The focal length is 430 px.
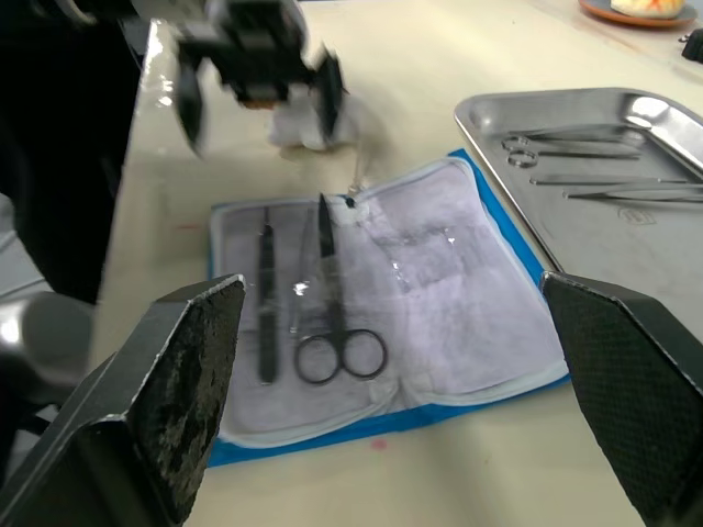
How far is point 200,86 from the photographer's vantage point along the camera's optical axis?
252 millimetres

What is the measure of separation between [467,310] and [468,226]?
0.062m

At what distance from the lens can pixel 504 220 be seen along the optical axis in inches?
10.36

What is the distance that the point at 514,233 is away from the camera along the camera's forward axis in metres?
0.255

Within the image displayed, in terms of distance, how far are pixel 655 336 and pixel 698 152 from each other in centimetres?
37.6

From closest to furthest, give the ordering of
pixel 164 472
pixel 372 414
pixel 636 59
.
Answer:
pixel 164 472, pixel 372 414, pixel 636 59

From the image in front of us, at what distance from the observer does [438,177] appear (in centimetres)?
29.5

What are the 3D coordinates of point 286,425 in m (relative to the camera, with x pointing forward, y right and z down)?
(0.185, -0.028, 0.073)

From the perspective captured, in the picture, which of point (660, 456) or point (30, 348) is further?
point (30, 348)

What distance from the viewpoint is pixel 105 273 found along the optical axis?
25.6cm

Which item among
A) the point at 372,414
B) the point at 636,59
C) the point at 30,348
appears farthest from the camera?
the point at 636,59

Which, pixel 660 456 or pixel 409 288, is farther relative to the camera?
pixel 409 288

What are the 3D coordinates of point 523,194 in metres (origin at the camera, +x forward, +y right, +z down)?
(0.305, 0.123, -0.044)

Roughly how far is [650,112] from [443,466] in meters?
0.372

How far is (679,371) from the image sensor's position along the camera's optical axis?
59 millimetres

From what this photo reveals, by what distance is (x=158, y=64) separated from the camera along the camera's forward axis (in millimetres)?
483

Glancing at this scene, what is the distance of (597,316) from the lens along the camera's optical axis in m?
0.078

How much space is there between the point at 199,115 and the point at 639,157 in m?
0.344

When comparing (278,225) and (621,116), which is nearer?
(278,225)

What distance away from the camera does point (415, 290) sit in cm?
23.4

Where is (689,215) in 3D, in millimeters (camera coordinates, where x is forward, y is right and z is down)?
(302, 243, -29)

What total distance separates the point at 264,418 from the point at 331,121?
0.535ft

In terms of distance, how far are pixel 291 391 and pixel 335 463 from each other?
0.123ft
